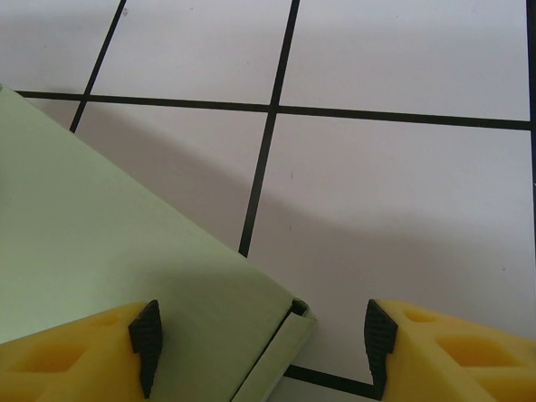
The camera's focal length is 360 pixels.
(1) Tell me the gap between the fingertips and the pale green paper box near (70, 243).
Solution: roughly 64 mm
